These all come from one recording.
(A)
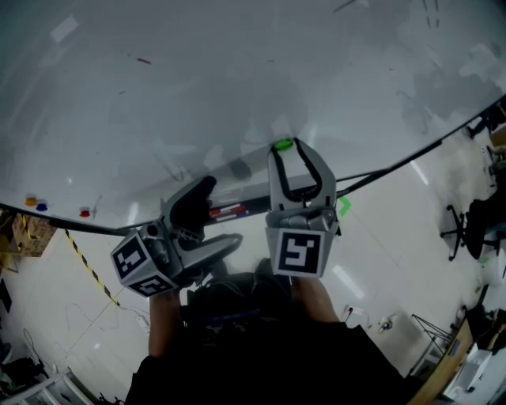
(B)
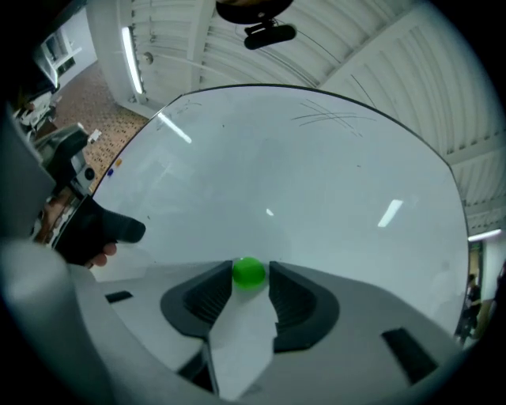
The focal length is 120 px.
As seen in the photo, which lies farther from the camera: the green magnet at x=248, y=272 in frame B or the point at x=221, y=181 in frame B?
the point at x=221, y=181 in frame B

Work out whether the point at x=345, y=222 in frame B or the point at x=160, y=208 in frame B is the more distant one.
the point at x=160, y=208 in frame B

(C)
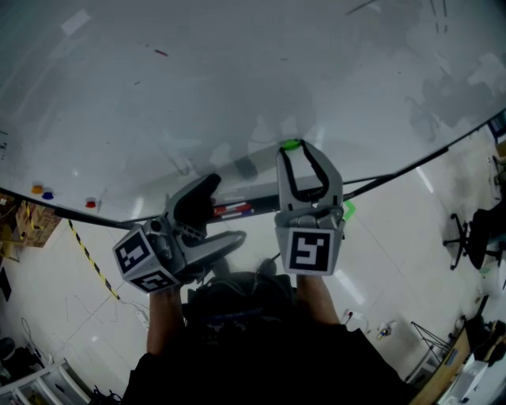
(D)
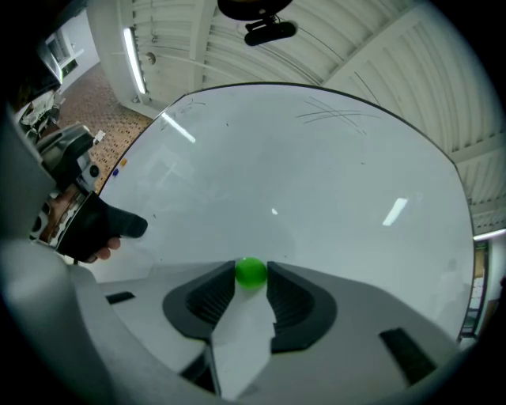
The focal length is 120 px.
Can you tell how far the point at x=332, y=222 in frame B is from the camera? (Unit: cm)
11.9 cm

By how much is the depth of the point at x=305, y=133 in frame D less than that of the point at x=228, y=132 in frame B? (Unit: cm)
2.8 cm

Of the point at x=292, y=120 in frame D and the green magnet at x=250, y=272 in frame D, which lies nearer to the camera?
the green magnet at x=250, y=272 in frame D

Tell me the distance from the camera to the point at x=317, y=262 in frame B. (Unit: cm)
10.5 cm

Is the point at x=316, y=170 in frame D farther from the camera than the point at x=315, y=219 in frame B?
yes

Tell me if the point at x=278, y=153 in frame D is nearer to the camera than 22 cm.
yes

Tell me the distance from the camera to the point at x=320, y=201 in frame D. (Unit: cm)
12.8 cm

